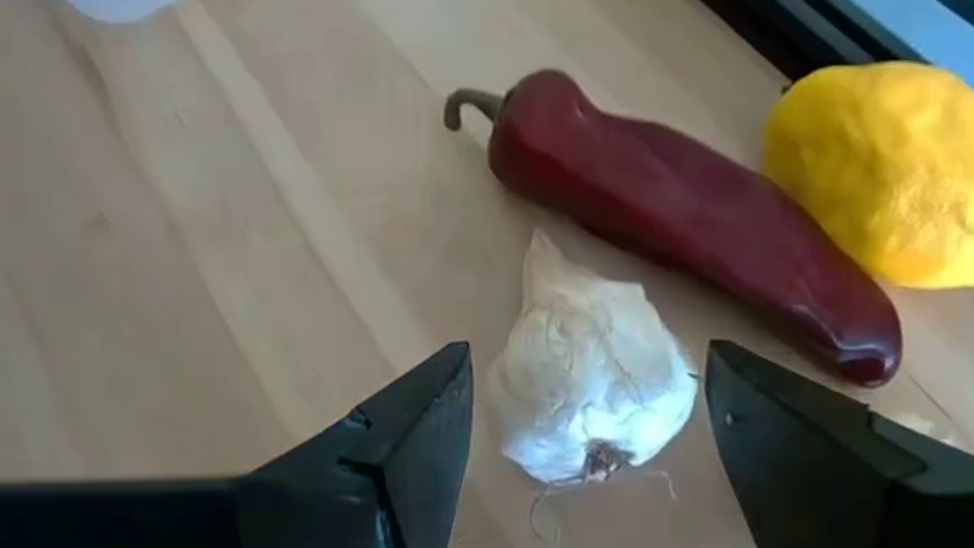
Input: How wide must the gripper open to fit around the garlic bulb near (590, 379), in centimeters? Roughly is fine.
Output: 4 cm
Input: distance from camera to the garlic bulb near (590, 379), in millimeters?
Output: 109 mm
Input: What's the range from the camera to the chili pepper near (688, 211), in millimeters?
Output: 134 mm
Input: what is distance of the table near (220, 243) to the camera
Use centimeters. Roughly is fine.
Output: 17 cm
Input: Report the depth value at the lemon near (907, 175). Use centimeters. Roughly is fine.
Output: 12 cm
